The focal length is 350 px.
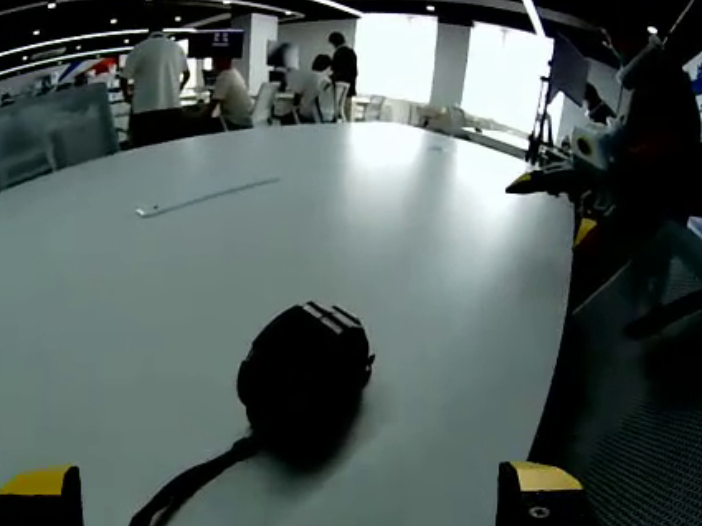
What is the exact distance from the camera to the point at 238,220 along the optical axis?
19.02 inches

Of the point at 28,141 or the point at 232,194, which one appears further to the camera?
the point at 28,141

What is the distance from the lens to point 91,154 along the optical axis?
0.832 m

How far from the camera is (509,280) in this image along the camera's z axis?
43.9cm

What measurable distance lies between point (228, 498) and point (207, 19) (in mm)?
7786

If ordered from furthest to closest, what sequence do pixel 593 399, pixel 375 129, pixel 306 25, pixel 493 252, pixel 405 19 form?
pixel 306 25 → pixel 405 19 → pixel 375 129 → pixel 493 252 → pixel 593 399

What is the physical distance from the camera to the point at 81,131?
2.615 feet

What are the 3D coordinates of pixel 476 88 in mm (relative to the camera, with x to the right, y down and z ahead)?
(2181, -2955, 5133)

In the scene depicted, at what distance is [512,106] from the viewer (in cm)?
481.7

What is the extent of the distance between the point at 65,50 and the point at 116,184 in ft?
23.159

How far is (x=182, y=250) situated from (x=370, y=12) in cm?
712.8

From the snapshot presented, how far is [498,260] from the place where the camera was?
1.592ft

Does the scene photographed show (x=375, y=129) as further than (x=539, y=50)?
No

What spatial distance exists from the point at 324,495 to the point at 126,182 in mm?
698

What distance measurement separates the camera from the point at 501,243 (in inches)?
21.34

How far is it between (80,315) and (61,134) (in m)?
0.890

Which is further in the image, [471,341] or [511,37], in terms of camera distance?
[511,37]

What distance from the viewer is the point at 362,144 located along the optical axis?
1.076 meters

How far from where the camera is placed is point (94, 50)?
4391 millimetres

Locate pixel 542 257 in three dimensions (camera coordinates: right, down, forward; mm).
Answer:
(326, -16, 530)

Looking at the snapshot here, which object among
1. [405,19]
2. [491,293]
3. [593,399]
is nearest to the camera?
[593,399]

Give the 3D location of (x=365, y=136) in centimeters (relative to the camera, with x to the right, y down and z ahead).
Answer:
(6.2, -46.4, 122.7)

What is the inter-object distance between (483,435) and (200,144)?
0.993 meters
